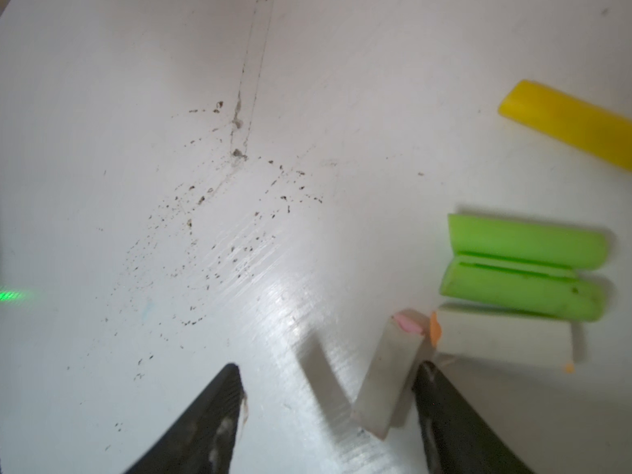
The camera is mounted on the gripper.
**Question:** Compared with the grey cap at (388, 375), which side is the yellow cap at (581, 124) on in the image, left or right?
**Answer:** right

**Question:** Which direction on screen, down or up, brings the grey cap at (388, 375) to the yellow cap at (581, 124)?
**Answer:** up

